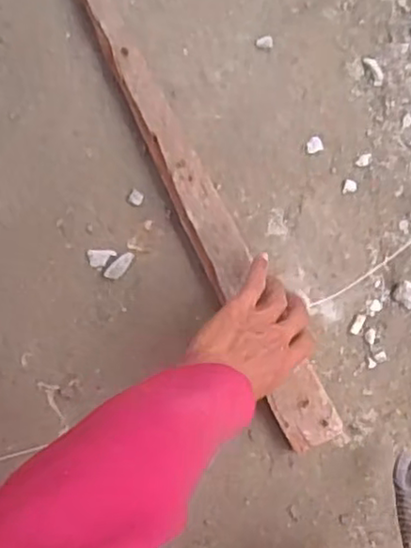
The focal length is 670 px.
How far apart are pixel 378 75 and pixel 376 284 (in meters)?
0.211

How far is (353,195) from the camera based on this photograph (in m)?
0.697

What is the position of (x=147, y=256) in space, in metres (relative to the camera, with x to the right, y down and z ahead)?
(-0.058, -0.015, 0.689)

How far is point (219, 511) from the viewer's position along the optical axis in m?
0.666

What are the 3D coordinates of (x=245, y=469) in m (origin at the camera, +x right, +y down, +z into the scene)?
(0.042, 0.202, 0.664)

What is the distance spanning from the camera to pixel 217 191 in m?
0.680

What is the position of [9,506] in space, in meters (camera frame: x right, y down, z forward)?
(-0.080, 0.095, 0.264)

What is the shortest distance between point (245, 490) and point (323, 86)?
0.419 metres

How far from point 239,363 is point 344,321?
0.576 ft

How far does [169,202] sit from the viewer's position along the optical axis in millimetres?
687

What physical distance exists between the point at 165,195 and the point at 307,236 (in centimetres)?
14.8

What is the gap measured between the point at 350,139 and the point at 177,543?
45.4 cm

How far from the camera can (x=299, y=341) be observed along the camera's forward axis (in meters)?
0.626

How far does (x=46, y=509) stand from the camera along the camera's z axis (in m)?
0.262

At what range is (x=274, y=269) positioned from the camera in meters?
0.682

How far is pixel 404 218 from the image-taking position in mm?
695

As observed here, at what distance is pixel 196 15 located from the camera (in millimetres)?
710

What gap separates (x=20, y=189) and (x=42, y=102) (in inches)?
3.48
